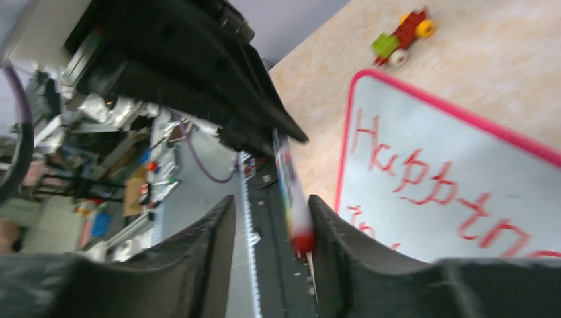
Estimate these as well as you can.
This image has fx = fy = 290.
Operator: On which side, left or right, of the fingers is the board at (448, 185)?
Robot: Right.
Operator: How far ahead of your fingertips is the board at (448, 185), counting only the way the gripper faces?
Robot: About 4.3cm.
